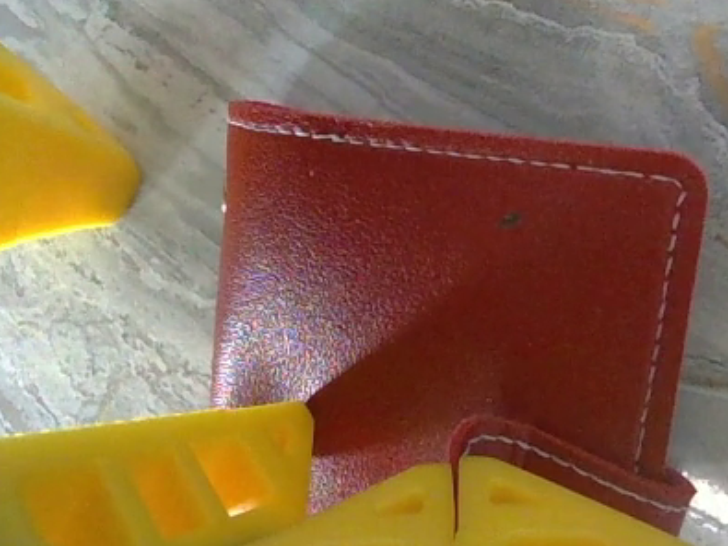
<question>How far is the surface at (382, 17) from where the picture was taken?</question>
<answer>Close to 115 mm.</answer>
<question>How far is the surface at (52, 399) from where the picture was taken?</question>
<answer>Close to 173 mm.</answer>
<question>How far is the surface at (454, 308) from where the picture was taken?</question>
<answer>Close to 102 mm.</answer>
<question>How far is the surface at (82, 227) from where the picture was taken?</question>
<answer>Close to 150 mm.</answer>
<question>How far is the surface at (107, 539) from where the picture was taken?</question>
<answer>Close to 79 mm.</answer>
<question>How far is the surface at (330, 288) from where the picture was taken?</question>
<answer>Close to 113 mm.</answer>
